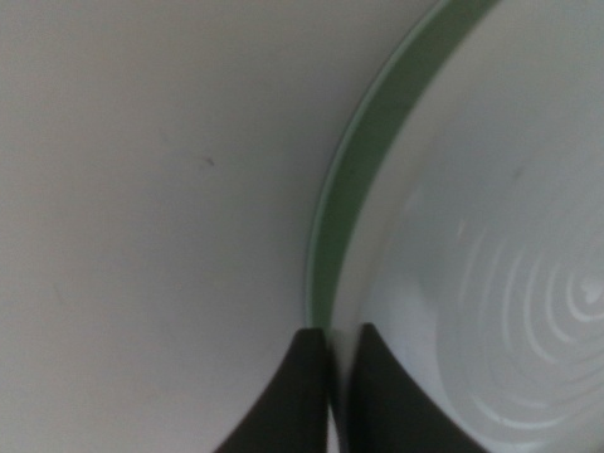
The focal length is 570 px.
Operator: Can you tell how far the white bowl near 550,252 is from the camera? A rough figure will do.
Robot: about 5 in
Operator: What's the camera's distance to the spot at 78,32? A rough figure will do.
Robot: about 5 in
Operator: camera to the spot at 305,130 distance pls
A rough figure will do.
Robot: about 6 in
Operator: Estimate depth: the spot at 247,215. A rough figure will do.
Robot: about 6 in
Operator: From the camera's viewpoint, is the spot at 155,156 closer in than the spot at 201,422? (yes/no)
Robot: yes
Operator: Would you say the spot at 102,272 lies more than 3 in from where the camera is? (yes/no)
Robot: yes
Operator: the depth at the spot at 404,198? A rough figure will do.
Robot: about 5 in
